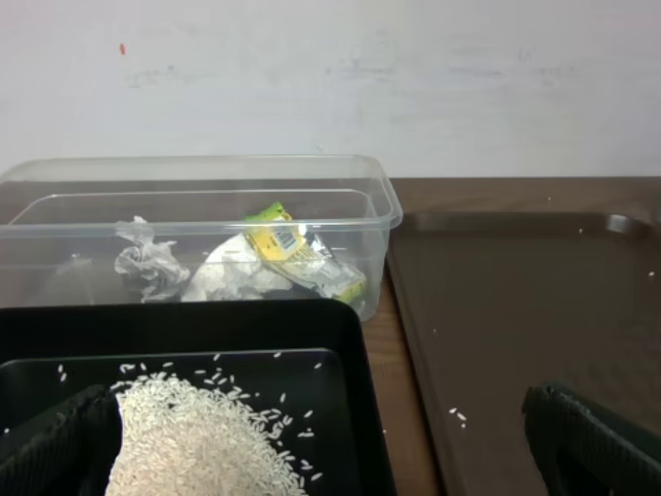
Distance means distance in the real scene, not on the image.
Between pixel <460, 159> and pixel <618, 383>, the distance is 37.7 cm.
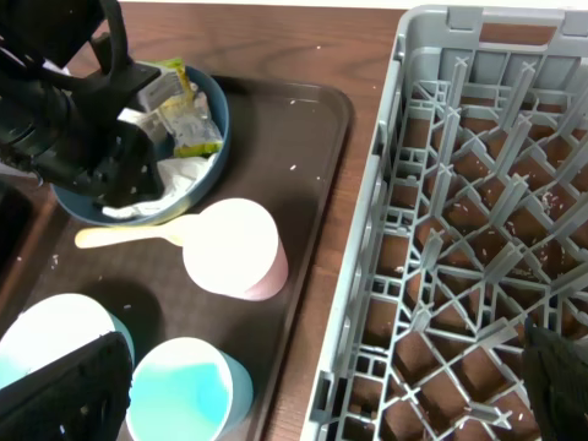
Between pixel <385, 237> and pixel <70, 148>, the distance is 26.8 cm.
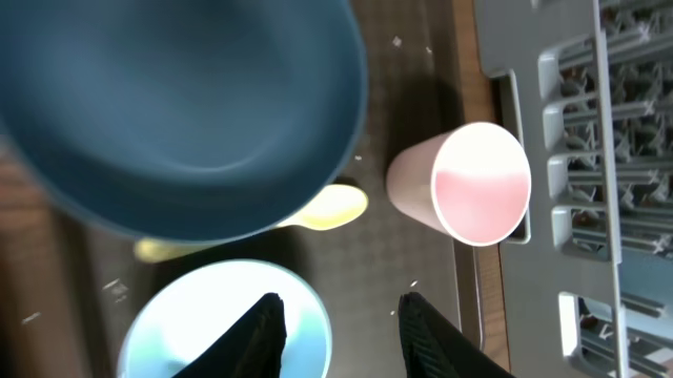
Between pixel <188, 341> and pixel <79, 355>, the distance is 6.6 cm.
